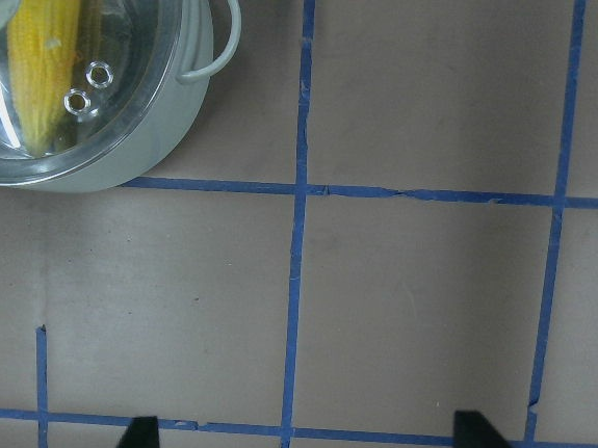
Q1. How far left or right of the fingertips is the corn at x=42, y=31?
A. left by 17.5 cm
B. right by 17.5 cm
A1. A

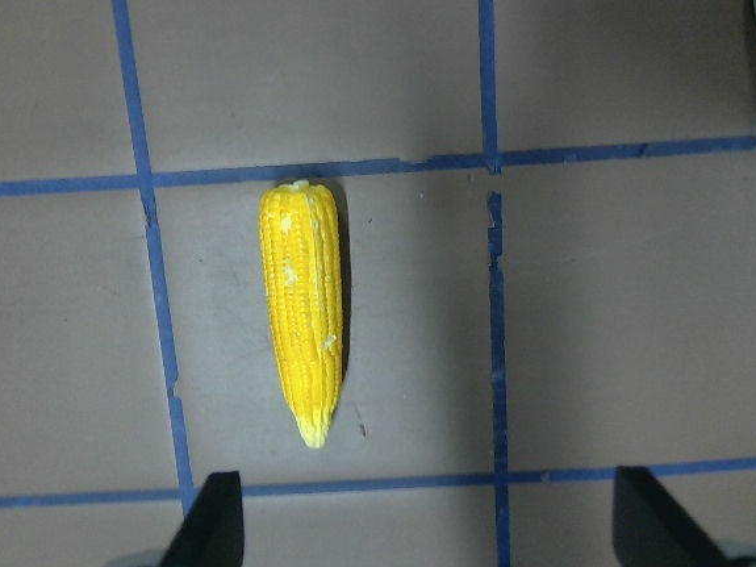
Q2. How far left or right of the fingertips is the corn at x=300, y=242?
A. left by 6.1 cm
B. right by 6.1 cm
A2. A

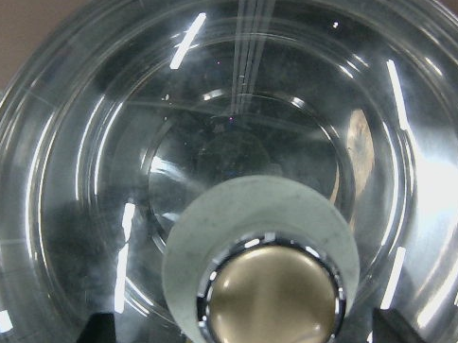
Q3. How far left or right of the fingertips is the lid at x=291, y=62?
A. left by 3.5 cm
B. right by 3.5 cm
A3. B

